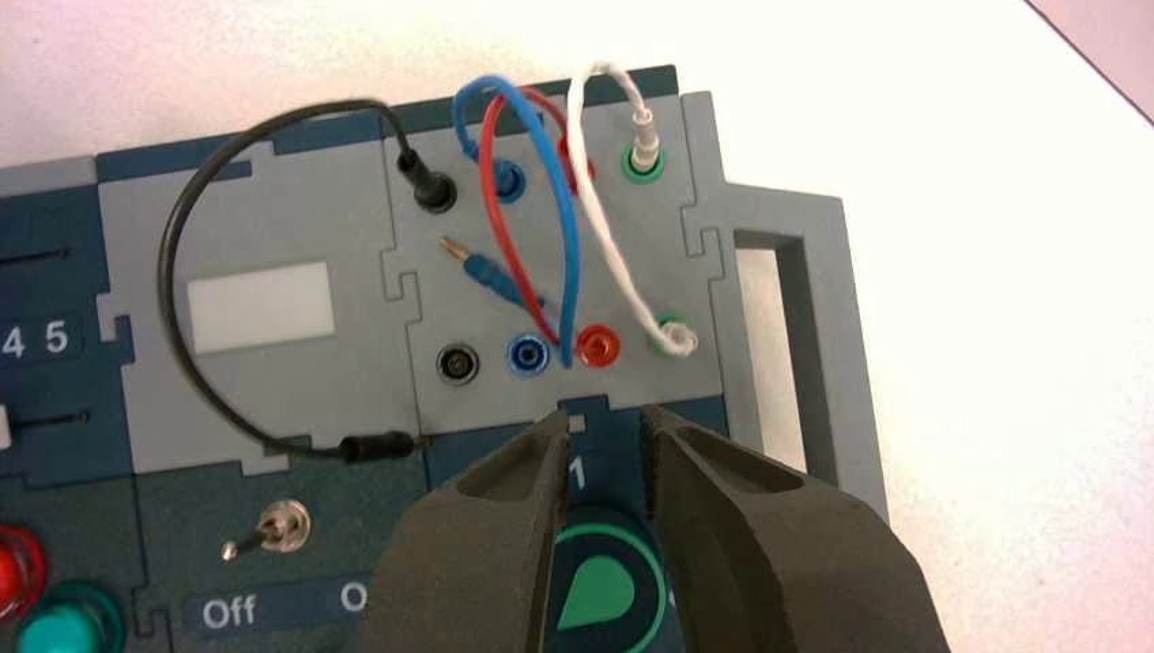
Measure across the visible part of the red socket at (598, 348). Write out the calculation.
True span: about 1.4 cm
Endpoints: (598, 324), (598, 367)
Apparent span = 367 - 324 = 43 px
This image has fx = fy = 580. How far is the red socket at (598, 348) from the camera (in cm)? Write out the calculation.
Distance = focal length * true span / apparent span = 580 * 1.4 / 43 = 18.9 cm
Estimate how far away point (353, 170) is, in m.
0.19
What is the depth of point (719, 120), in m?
0.27
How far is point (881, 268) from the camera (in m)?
0.27
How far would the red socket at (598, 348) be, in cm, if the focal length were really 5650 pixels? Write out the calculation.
Distance = focal length * true span / apparent span = 5650 * 1.4 / 43 = 184.0 cm
